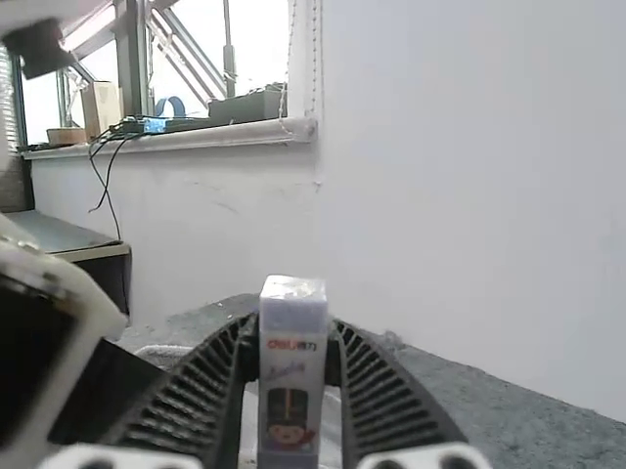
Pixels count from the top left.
Point (558, 202) from the eraser at (290, 362), distance? A rough figure will do. Tell me briefly.
Roughly 378 mm.

Judging from the image, how far is point (586, 124) from point (94, 105)? A rough figure will do. Tell me briefly.
~1428 mm

Find which of point (278, 124) and the eraser at (290, 362) lies farther from the camera. Tell me briefly.
Looks like point (278, 124).

Straight-line distance, point (196, 330) to point (278, 124)? A rough figure will do. Answer in a sentence.
I'd say 306 mm.

Find the depth of point (196, 330). A rough figure will do. Tell me briefly.
590 mm.

Distance, point (44, 168) to point (305, 127)? A rough figure will do. Answer in a sentence.
It's about 1737 mm.

